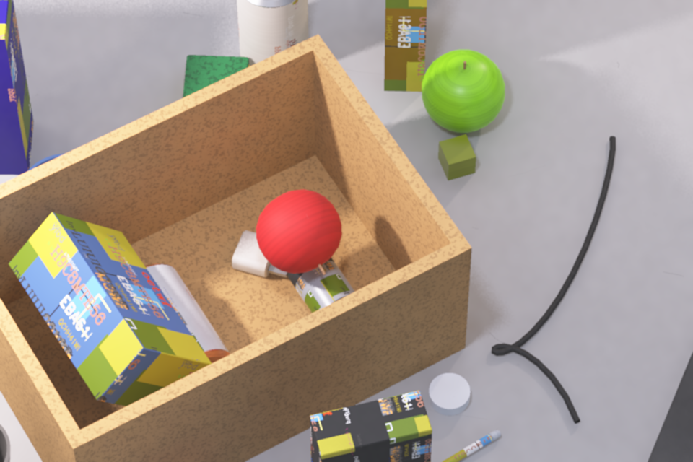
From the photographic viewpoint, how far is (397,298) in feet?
7.85

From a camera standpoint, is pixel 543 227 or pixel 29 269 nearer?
pixel 29 269

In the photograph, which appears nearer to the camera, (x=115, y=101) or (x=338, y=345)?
(x=338, y=345)

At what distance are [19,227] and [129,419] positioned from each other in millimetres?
253

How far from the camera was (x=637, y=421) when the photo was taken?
2497 millimetres

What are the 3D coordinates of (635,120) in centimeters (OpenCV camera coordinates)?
(27.3, -10.5, 267.1)

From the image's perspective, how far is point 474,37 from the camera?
2.72 metres

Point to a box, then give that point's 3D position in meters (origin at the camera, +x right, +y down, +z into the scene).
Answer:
(106, 310), at (-0.201, 0.066, 2.370)

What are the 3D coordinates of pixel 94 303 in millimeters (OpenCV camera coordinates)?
(-212, 61, 2379)

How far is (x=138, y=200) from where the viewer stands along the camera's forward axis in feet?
8.34

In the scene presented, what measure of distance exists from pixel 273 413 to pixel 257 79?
0.30 metres

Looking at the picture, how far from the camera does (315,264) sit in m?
2.49

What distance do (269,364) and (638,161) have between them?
1.560 feet

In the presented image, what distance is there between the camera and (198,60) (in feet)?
8.76

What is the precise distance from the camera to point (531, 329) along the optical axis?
254.2 cm

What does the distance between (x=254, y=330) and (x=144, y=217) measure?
5.73 inches

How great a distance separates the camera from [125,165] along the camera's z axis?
248.7 cm

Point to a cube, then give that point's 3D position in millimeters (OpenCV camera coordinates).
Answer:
(457, 157), at (103, -68, 2616)
